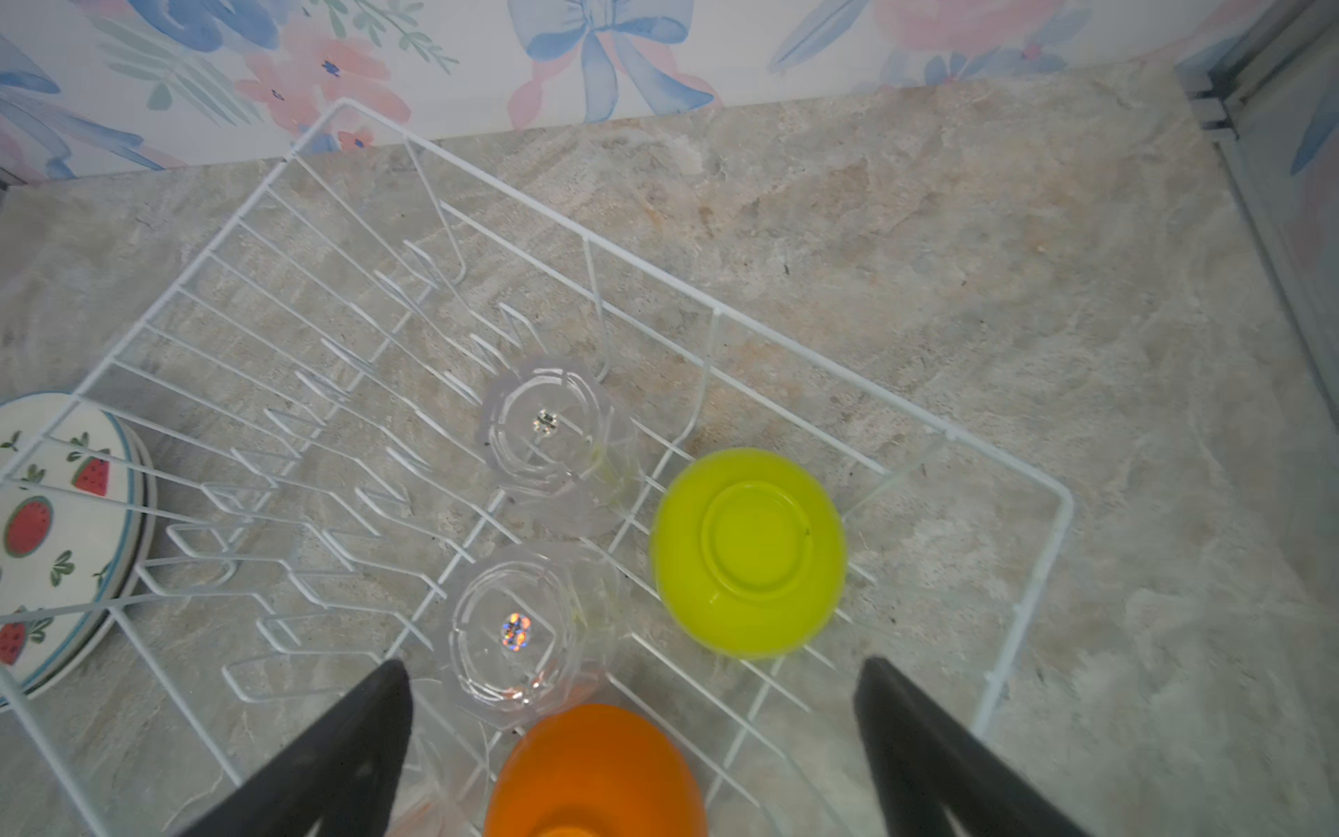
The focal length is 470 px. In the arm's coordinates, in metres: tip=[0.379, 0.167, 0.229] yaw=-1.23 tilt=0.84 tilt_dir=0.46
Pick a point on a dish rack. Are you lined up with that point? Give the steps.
Dish rack: at (300, 376)
Going straight down, the gripper lands at: (673, 634)
Offset right in the picture ≈ -0.292 m
Offset up in the picture ≈ 0.181 m
Picture right, in the arm's axes = (cos(yaw), sin(yaw)) = (cos(-1.23), sin(-1.23)) = (0.334, -0.942)
Picture up, in the arm's axes = (-sin(yaw), cos(yaw)) = (0.942, 0.334)
Move = offset right × picture right + offset up × picture up = -0.292 × (0.334, -0.942) + 0.181 × (0.942, 0.334) = (0.073, 0.336) m
New position = tip + move = (0.379, 0.167) + (0.073, 0.336) = (0.452, 0.503) m
Distance to move = √(0.073² + 0.336²) = 0.344 m
Lined up (within 0.02 m)? 0.344 ≥ 0.02, so no
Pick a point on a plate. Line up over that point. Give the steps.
Plate: at (81, 570)
Going straight down, the gripper lands at: (673, 634)
Offset right in the picture ≈ -0.406 m
Offset up in the picture ≈ 0.041 m
Picture right, in the arm's axes = (cos(yaw), sin(yaw)) = (cos(-1.23), sin(-1.23)) = (0.334, -0.942)
Picture up, in the arm's axes = (-sin(yaw), cos(yaw)) = (0.942, 0.334)
Move = offset right × picture right + offset up × picture up = -0.406 × (0.334, -0.942) + 0.041 × (0.942, 0.334) = (-0.097, 0.396) m
New position = tip + move = (0.379, 0.167) + (-0.097, 0.396) = (0.282, 0.563) m
Distance to move = √((-0.097)² + 0.396²) = 0.408 m
Lined up before the move (within 0.02 m)? 0.408 ≥ 0.02, so no
